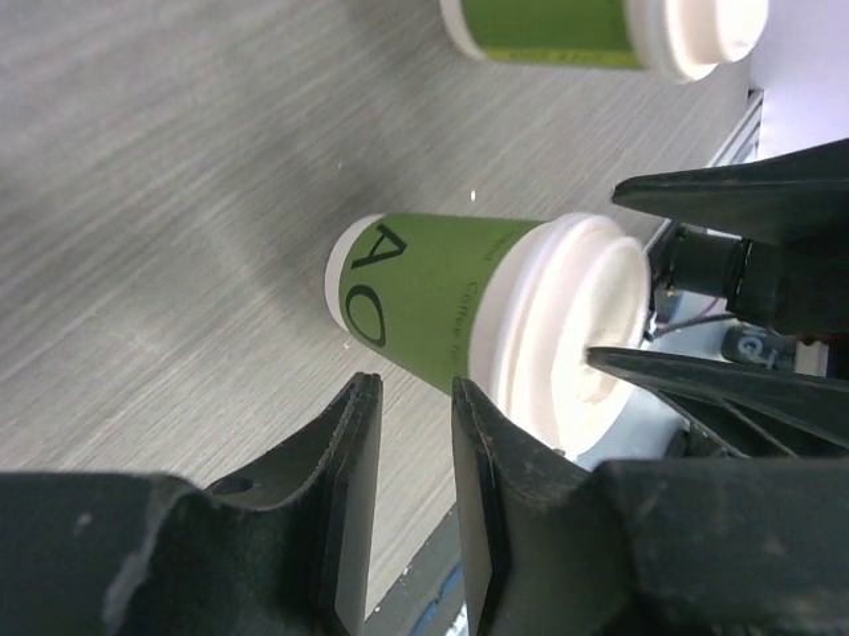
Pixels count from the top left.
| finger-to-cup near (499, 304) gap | 4 centimetres |
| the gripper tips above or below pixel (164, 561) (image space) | Above |
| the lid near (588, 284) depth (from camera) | 16 centimetres |
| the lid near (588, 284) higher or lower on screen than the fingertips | Higher |
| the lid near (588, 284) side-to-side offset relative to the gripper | Right 5 centimetres |
